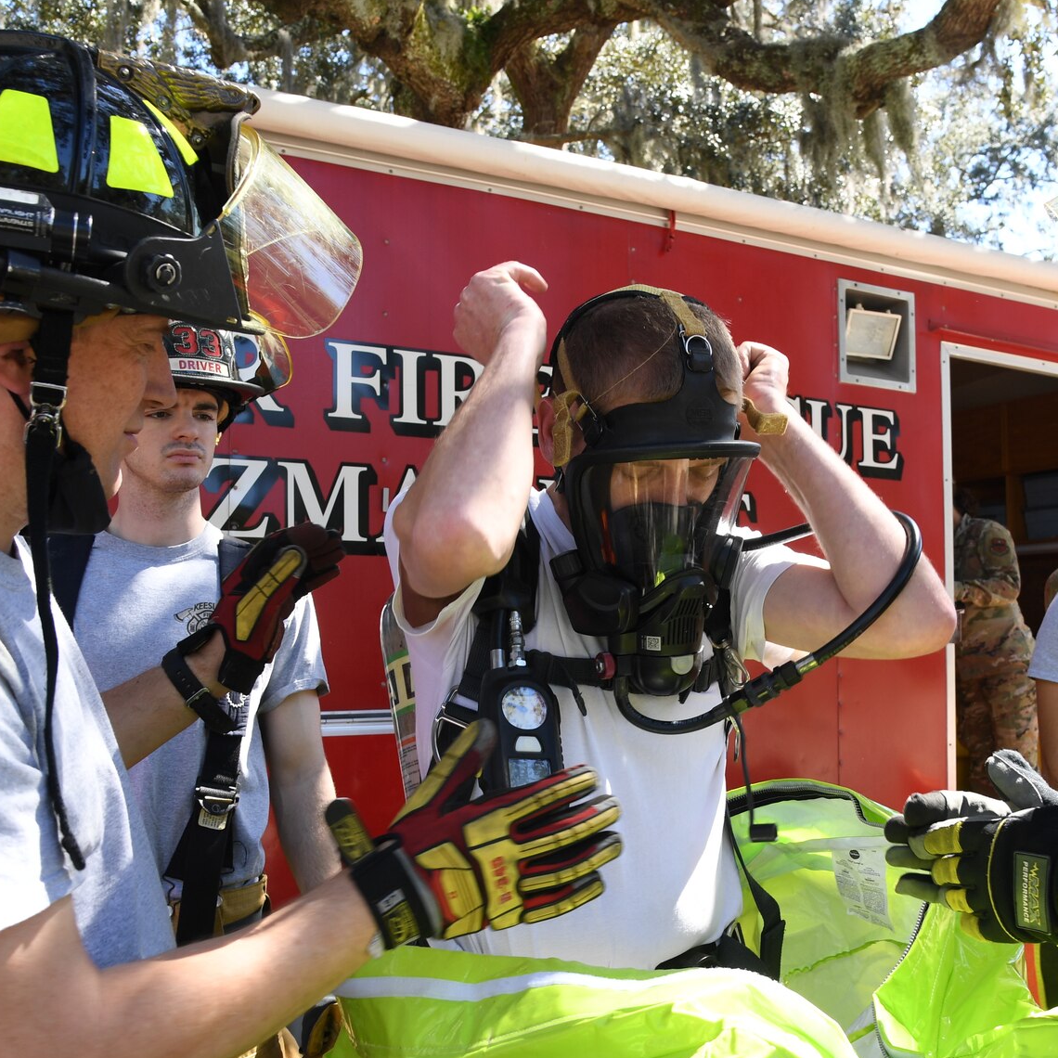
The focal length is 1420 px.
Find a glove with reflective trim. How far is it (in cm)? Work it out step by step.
Position in the image: (479, 849)
Endpoints: (349, 868), (612, 831)
Apparent size = sqrt((612 - 349)^2 + (868 - 831)^2) = 266 px
Real size: about 18.2 cm
Distance = focal length * real size / apparent size = 1420 * 18.2 / 266 = 97.2 cm
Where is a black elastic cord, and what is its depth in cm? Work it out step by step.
Position in the image: (35, 506)
Endpoints: (46, 311), (74, 868)
Apparent size = sqrt((74 - 46)^2 + (868 - 311)^2) = 558 px
Real size: about 35.5 cm
Distance = focal length * real size / apparent size = 1420 * 35.5 / 558 = 90.3 cm
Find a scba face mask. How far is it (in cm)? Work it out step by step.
Position in the image: (651, 509)
Endpoints: (644, 691), (659, 290)
Apparent size = sqrt((659 - 644)^2 + (691 - 290)^2) = 401 px
Real size: about 37.3 cm
Distance = focal length * real size / apparent size = 1420 * 37.3 / 401 = 132.1 cm
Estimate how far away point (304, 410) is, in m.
1.989
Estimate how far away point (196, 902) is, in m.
1.522
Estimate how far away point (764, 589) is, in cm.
148.5
